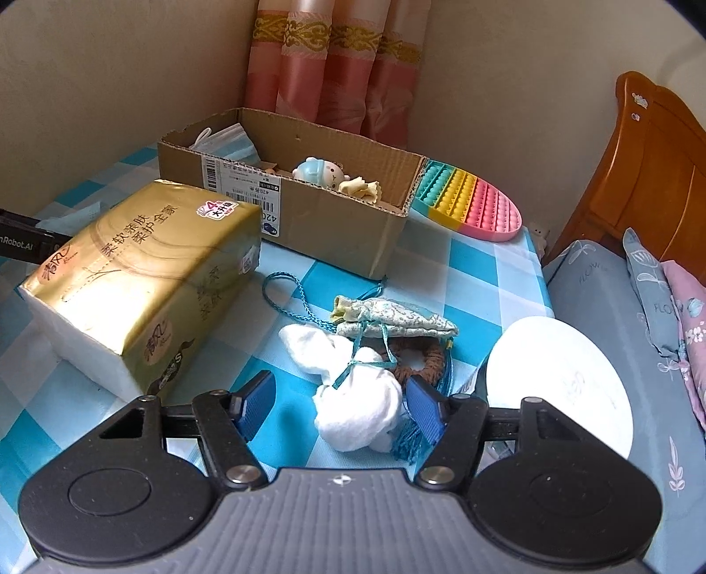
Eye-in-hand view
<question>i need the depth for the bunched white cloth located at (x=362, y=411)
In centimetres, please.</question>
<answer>It's 13.7 cm away.</answer>
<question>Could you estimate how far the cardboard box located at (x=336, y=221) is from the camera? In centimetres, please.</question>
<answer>23.1 cm.</answer>
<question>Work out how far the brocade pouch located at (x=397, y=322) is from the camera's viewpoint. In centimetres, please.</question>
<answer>Roughly 18.8 cm.</answer>
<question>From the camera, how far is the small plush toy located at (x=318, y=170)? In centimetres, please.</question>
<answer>About 28.4 cm from the camera.</answer>
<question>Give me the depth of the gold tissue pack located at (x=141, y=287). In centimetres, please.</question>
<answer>Its depth is about 13.1 cm.</answer>
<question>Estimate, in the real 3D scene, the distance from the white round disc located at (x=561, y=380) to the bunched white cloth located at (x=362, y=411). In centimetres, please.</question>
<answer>They're about 9.7 cm apart.</answer>
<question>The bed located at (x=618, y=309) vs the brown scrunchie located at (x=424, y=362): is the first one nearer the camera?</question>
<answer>no</answer>
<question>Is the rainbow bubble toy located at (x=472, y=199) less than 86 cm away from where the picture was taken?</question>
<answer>yes</answer>
